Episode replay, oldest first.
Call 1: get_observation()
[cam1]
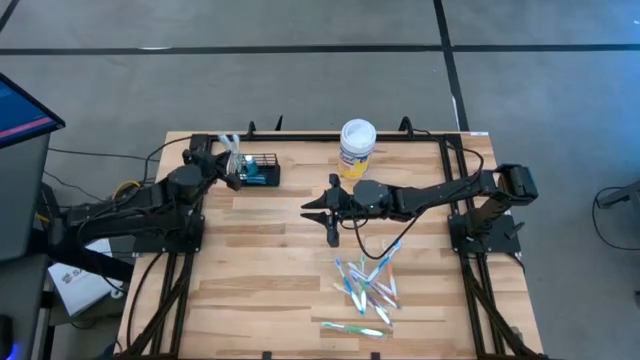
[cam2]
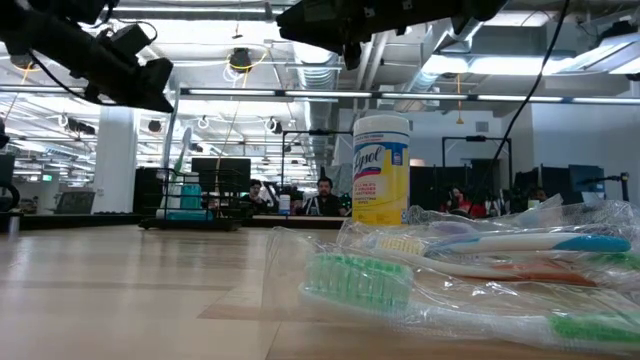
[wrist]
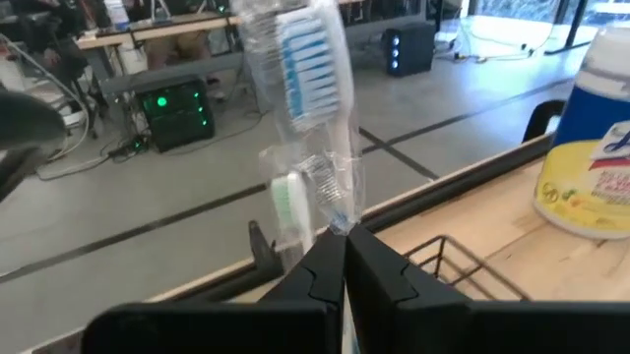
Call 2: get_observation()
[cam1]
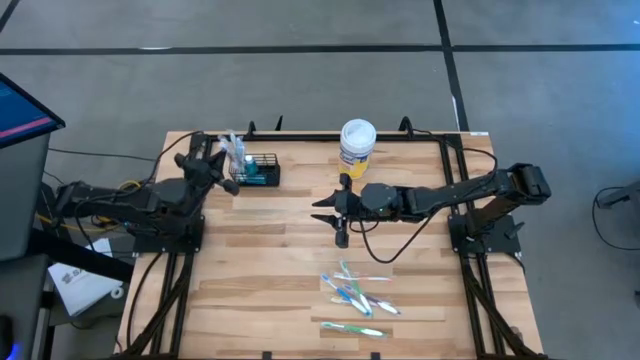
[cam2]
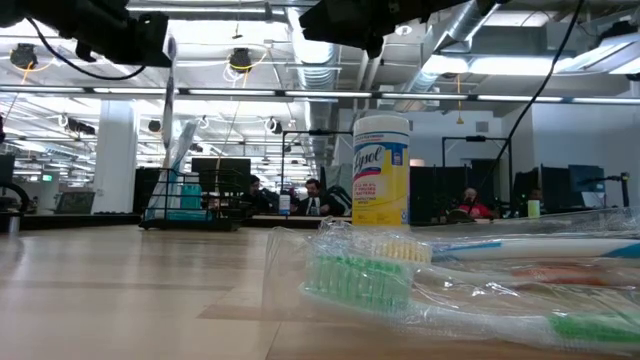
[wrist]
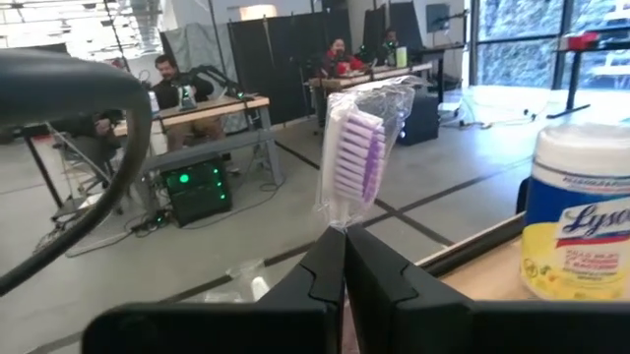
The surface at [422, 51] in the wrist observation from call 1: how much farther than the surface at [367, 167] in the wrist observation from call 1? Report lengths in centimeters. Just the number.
143
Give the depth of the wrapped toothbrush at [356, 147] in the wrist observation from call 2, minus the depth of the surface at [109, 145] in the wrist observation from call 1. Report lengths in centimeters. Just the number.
-273
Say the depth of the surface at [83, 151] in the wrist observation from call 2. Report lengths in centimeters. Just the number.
297
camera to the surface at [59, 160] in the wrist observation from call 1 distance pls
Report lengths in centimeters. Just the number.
268
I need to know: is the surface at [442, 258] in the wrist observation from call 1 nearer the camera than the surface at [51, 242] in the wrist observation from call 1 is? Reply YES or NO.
YES
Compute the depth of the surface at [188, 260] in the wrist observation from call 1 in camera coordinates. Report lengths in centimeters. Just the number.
159
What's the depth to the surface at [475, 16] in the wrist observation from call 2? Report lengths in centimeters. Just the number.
504
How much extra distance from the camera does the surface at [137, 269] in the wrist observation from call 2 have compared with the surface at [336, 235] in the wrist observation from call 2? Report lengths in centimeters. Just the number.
208
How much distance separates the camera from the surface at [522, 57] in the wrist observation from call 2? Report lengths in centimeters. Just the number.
463
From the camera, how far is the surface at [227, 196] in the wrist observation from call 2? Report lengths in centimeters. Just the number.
286
